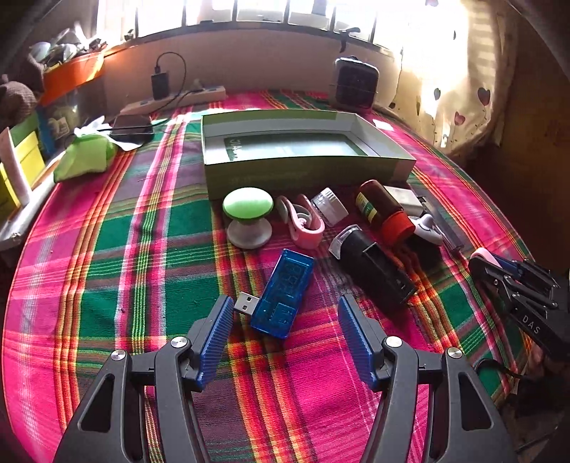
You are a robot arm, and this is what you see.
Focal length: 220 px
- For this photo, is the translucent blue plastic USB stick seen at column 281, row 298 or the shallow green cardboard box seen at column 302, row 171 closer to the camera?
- the translucent blue plastic USB stick
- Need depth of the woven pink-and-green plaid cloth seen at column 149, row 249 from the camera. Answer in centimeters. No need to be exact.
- 15 cm
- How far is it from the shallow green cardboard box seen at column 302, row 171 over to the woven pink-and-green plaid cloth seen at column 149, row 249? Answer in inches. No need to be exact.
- 6 in
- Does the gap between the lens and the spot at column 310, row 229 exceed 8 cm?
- yes
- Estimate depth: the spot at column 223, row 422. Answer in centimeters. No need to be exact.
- 8 cm
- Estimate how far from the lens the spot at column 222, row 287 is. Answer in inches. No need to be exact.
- 5 in
